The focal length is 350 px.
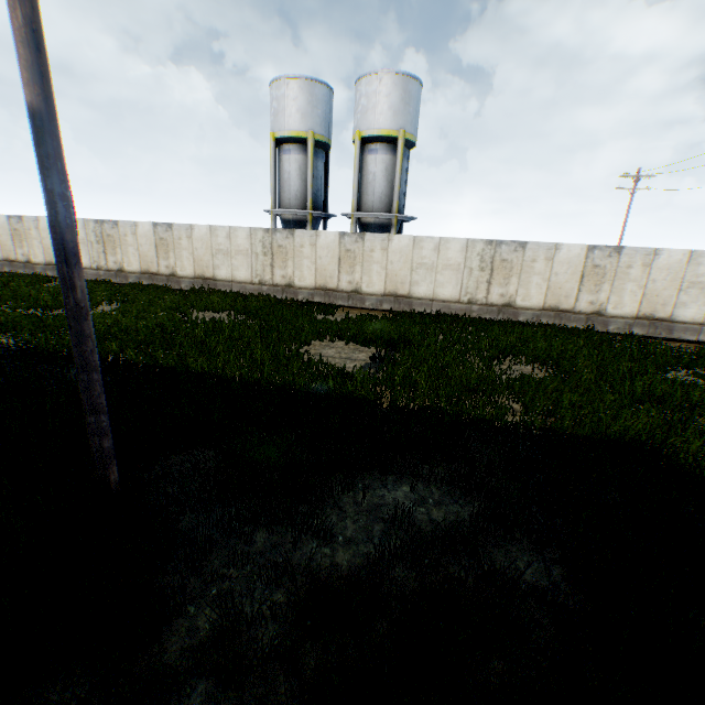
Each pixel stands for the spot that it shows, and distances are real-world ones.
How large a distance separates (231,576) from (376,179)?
899 inches

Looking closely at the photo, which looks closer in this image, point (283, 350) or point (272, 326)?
point (283, 350)

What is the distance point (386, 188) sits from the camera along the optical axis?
72.7 feet

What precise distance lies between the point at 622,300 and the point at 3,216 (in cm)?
3531

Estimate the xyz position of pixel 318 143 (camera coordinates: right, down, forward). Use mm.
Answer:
(-2188, -13593, 22953)

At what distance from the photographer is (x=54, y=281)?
71.6 ft

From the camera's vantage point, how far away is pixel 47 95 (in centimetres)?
309

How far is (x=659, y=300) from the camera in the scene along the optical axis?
14.9m

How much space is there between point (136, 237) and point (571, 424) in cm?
2314

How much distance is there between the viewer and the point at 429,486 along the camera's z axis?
5.16m

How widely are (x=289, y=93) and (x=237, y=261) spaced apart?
11367 millimetres

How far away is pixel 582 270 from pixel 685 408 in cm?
940

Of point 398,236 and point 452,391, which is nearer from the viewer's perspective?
point 452,391

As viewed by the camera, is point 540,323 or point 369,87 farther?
point 369,87

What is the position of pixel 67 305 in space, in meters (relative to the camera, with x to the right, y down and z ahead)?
(-2.89, -0.48, 3.58)

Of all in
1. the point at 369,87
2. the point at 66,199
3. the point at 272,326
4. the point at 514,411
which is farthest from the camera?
the point at 369,87

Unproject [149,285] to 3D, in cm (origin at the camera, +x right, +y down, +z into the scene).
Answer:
(-1184, -388, 2053)

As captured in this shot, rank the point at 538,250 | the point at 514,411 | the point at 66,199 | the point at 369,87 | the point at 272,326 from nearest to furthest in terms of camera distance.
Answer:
the point at 66,199 < the point at 514,411 < the point at 272,326 < the point at 538,250 < the point at 369,87

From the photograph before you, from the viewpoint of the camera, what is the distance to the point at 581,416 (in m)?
7.25

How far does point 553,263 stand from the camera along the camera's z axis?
609 inches

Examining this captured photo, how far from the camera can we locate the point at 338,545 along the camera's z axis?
4059 millimetres

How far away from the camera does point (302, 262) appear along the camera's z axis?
18.4 meters

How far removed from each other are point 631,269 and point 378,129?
15.3 meters
